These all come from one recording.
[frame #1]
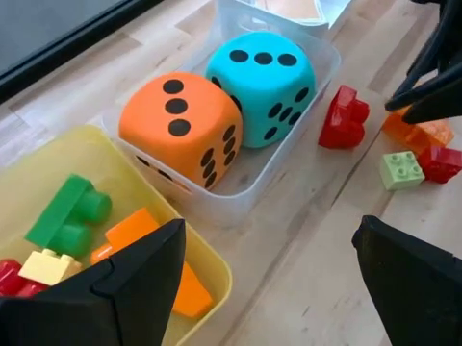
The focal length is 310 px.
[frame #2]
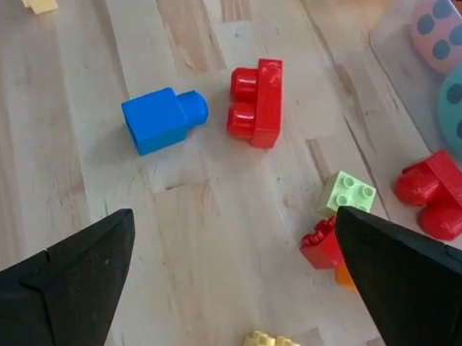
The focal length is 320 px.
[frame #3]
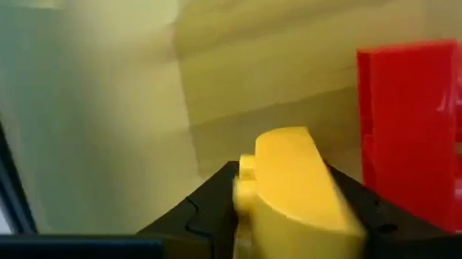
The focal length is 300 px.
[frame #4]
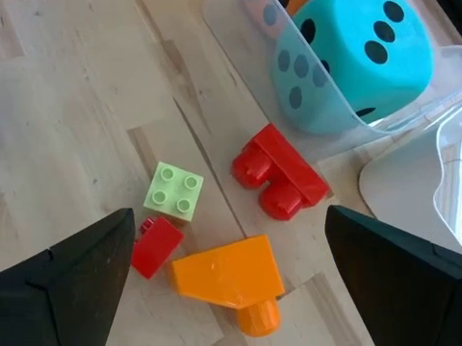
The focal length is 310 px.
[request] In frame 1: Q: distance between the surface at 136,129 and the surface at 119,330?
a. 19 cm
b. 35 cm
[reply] a. 19 cm
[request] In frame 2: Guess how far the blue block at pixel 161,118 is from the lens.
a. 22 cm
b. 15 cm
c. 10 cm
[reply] a. 22 cm
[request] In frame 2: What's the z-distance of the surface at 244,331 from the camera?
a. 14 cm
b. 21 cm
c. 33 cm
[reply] b. 21 cm
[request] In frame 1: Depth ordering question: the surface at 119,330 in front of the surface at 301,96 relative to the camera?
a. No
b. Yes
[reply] b. Yes
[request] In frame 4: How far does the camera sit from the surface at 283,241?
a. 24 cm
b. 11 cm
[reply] a. 24 cm
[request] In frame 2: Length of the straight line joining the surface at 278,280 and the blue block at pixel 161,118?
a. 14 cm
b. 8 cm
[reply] a. 14 cm
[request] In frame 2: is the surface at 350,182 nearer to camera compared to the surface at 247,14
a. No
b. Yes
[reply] b. Yes
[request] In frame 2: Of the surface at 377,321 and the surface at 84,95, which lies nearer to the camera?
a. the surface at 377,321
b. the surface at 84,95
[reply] a. the surface at 377,321
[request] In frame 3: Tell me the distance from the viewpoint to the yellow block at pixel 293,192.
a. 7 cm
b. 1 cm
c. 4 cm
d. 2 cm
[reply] a. 7 cm
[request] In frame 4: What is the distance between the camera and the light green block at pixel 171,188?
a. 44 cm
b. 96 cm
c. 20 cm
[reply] c. 20 cm
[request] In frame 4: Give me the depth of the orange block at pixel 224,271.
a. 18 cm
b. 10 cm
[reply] a. 18 cm
